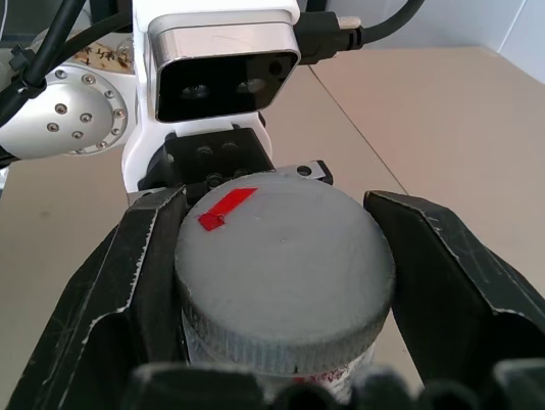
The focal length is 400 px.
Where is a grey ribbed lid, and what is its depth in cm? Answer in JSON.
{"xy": [282, 273], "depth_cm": 7.9}
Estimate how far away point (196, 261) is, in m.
0.08
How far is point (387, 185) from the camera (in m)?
0.44
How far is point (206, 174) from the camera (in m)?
0.14
